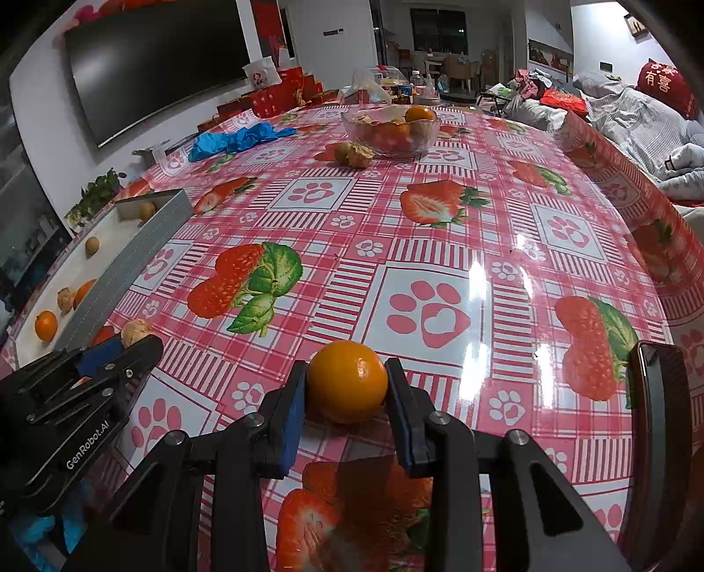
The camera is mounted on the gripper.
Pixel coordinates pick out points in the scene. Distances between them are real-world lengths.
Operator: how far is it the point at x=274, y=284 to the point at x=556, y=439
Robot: 0.193 metres.
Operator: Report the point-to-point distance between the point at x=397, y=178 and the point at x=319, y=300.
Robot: 0.172 metres.
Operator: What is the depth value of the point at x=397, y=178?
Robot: 0.257 metres.
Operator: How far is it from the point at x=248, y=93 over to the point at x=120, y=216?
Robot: 2.275 metres.
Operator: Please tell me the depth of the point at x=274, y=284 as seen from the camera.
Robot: 0.179 metres.
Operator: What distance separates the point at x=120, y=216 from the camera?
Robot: 0.321 metres.
